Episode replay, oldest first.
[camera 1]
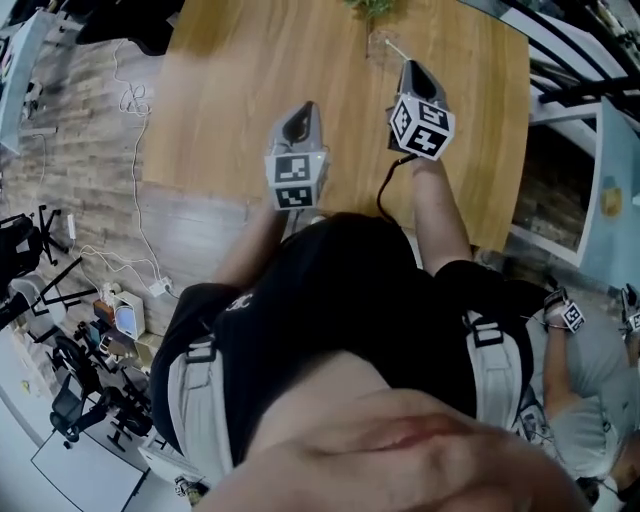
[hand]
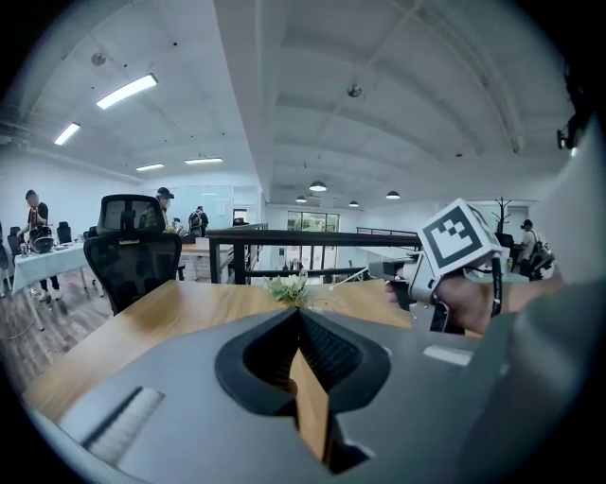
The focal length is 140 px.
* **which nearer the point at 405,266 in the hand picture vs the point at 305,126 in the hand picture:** The point at 405,266 in the hand picture
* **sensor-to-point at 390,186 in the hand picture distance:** 6.20 meters
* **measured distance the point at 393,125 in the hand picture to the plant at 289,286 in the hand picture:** 4.58 meters
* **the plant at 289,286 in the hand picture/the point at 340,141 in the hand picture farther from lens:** The point at 340,141 in the hand picture
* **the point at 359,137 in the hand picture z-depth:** 3.56 meters
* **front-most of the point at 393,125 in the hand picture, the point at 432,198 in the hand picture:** The point at 393,125 in the hand picture
